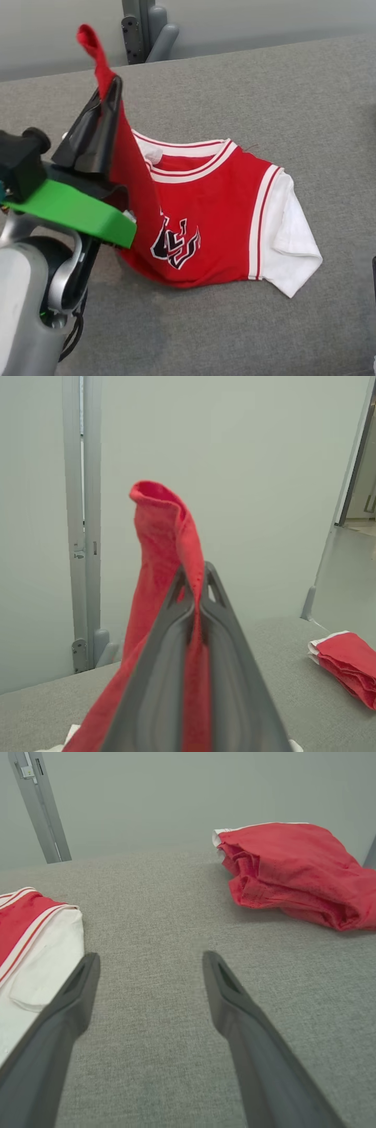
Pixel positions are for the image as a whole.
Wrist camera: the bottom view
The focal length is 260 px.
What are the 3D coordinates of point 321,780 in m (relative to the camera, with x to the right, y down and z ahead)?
(0.359, -0.434, 0.754)

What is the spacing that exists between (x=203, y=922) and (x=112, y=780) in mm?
522

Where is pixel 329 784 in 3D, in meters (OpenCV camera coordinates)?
(0.388, -0.433, 0.770)

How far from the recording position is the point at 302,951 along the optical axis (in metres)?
0.24

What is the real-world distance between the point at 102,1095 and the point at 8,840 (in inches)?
27.32

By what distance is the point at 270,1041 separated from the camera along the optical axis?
0.07 metres

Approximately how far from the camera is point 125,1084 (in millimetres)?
152

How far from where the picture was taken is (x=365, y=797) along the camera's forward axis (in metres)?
0.84

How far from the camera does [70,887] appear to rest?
30.9 centimetres

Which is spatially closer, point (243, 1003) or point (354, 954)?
point (243, 1003)

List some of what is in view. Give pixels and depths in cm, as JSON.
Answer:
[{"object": "white sleeve", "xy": [31, 970], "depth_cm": 18.4}, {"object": "folded red garment", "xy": [304, 872], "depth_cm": 23.9}]

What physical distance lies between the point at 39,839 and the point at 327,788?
2.638 feet

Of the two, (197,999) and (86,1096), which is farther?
(197,999)

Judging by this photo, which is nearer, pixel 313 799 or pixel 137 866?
pixel 137 866

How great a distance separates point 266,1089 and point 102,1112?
4.70 inches

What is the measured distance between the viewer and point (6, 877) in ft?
1.12

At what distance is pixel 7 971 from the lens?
188 mm

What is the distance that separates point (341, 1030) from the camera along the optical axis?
0.19 m
